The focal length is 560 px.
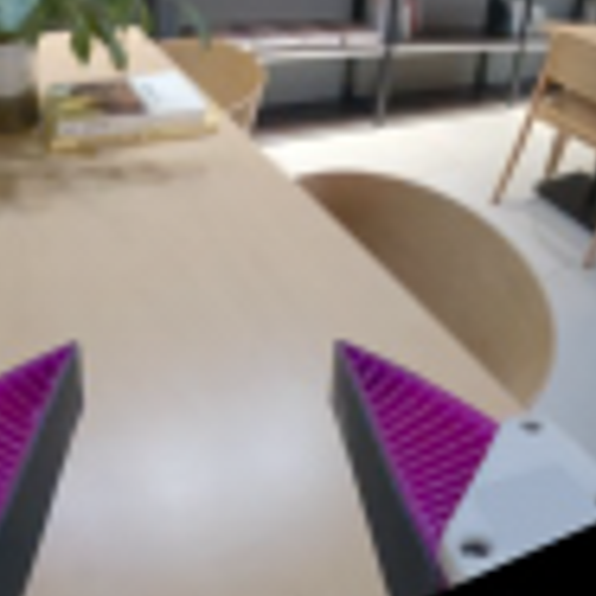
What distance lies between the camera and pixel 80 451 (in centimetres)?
35.7

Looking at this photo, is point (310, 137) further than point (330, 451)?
Yes

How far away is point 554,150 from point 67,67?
216.7cm

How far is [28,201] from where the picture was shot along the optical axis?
567mm

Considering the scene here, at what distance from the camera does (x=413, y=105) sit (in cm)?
290.5

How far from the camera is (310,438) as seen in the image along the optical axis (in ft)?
1.299

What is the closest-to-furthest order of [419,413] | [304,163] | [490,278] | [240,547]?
1. [419,413]
2. [240,547]
3. [490,278]
4. [304,163]

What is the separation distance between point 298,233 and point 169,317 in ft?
0.586

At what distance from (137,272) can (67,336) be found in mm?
103

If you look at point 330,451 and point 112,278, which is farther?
point 112,278

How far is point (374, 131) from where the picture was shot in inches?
104.54

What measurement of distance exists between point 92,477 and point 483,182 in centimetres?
230.6

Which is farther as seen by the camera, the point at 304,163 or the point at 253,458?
the point at 304,163

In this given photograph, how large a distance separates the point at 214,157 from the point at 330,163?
171.0 centimetres

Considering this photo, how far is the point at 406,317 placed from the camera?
503 millimetres

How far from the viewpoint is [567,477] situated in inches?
3.74

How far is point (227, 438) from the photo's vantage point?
1.269 feet

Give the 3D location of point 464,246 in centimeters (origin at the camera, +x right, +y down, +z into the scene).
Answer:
(20.8, -5.4, 67.8)

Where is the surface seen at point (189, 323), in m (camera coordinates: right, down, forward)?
(-0.089, 0.023, 0.466)

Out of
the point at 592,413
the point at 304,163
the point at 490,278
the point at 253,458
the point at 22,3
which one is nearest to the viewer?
the point at 253,458

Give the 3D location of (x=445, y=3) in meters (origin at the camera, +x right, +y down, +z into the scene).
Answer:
(0.901, -1.591, 2.798)

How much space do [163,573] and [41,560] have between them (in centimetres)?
7.2

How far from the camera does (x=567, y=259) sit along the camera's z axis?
1904 mm
